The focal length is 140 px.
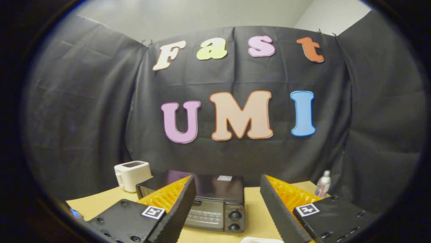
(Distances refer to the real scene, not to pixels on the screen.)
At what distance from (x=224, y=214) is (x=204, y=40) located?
4.029 ft

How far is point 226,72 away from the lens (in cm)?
83.6

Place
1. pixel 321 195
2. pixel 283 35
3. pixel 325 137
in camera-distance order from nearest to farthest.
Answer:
1. pixel 321 195
2. pixel 325 137
3. pixel 283 35

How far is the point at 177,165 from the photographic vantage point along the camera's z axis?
0.869 metres

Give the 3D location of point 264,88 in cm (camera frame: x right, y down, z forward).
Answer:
(29.2, -23.1, 76.6)

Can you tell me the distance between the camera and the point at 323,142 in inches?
25.20

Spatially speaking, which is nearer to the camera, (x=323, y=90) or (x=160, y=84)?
(x=323, y=90)

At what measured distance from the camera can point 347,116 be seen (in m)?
0.599

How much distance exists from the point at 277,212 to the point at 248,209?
55.8 centimetres

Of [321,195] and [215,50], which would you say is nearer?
[321,195]

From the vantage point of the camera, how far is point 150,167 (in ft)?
3.029

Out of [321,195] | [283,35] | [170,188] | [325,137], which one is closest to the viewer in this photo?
[170,188]

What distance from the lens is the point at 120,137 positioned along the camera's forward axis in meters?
0.865

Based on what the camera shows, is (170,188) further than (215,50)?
No

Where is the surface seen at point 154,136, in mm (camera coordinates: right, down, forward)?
(-449, 123, 925)

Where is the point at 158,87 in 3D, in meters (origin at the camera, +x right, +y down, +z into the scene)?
(-0.440, -0.295, 0.961)

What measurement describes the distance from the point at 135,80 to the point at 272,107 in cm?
113.2

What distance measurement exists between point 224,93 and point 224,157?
44.6 centimetres

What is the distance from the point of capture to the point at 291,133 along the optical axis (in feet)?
2.328

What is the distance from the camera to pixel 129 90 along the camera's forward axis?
0.963m

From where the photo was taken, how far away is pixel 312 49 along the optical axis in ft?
2.280

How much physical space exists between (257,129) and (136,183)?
0.774 m

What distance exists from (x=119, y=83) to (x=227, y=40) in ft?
3.100
